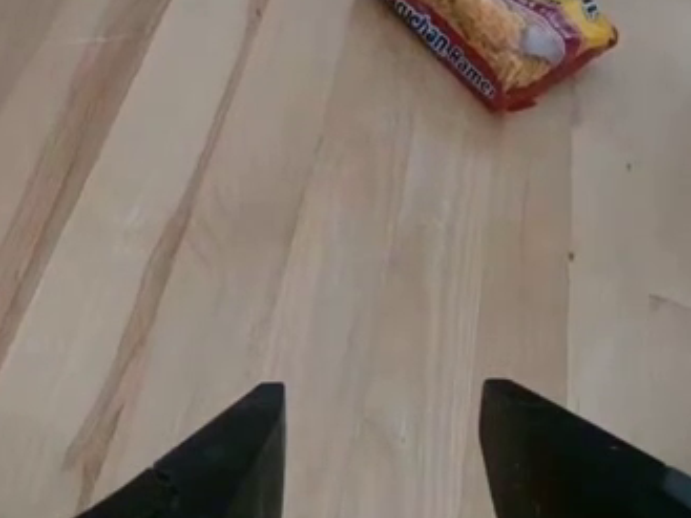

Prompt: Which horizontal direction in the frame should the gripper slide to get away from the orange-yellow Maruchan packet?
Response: Left.

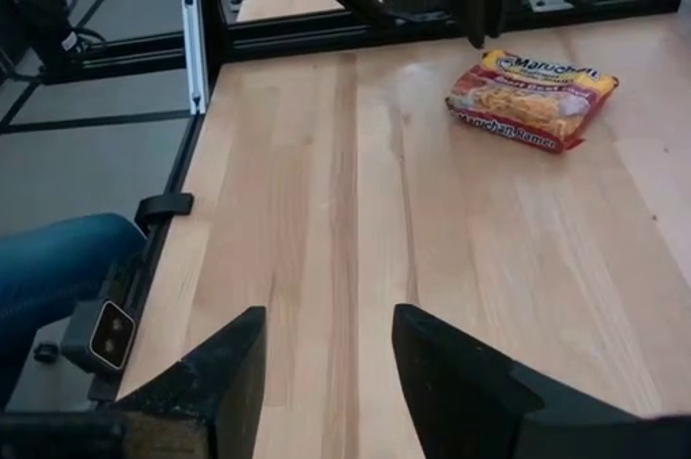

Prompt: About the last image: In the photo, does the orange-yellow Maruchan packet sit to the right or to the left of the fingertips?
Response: Right.

